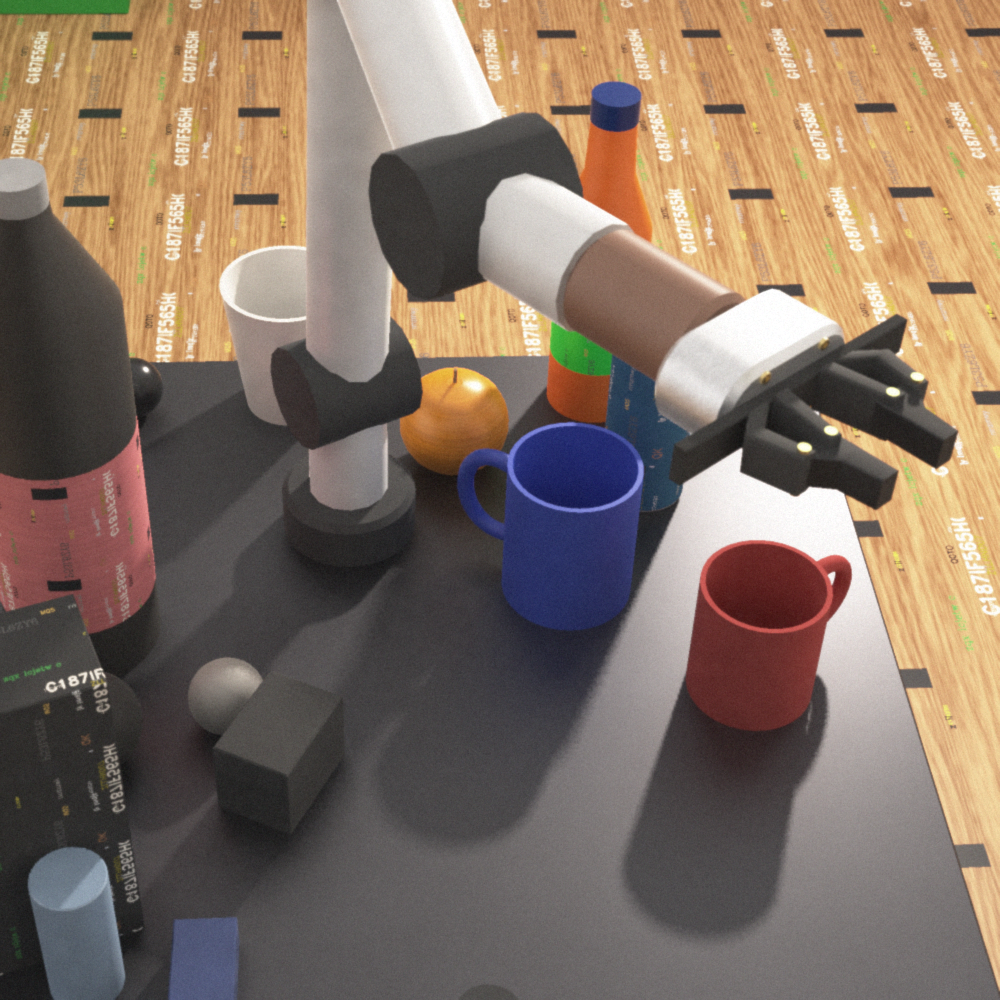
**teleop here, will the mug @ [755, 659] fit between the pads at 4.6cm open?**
nope

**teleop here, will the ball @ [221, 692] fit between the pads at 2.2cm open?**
nope

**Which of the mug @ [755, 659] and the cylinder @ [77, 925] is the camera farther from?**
mug

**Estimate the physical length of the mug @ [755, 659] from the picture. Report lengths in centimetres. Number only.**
10.8

